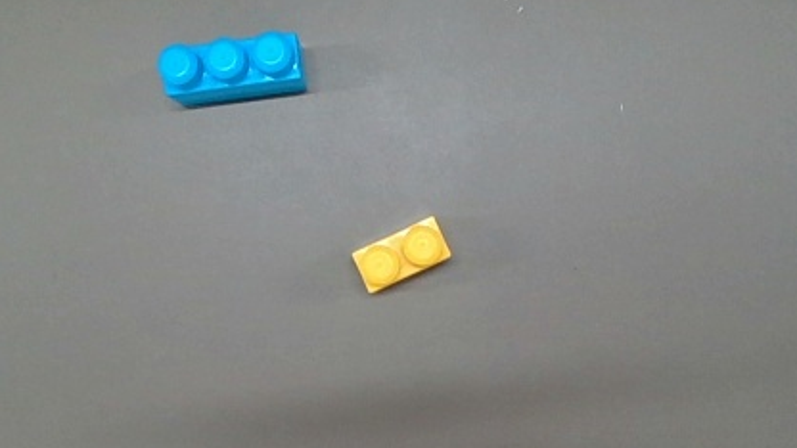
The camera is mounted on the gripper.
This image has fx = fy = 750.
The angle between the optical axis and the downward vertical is 1 degree.
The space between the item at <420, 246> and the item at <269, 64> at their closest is 11.8 cm.
